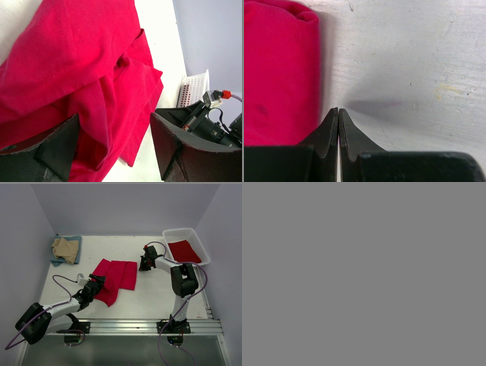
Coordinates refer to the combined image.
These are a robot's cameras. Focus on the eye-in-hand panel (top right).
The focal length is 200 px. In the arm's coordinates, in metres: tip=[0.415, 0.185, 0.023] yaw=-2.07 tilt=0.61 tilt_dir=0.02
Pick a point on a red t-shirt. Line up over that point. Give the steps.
Red t-shirt: at (251, 66)
Going straight down, the gripper lands at: (343, 106)
Error right in the image: about -0.071 m
Error up in the image: about 0.032 m
Image right, in the arm's axes = (cos(yaw), sin(yaw)) = (cos(-2.07), sin(-2.07)) = (-0.479, -0.878)
Image up, in the arm's axes = (-sin(yaw), cos(yaw)) = (0.878, -0.479)
Move = error right * image right + error up * image up = -0.071 * (-0.479, -0.878) + 0.032 * (0.878, -0.479) = (0.062, 0.047) m
Goal = tip + move = (0.415, 0.185) + (0.062, 0.047) = (0.477, 0.232) m
Length of the move = sqrt(0.062^2 + 0.047^2) = 0.078 m
Lined up already (within 0.02 m)? 0.078 >= 0.02, so no
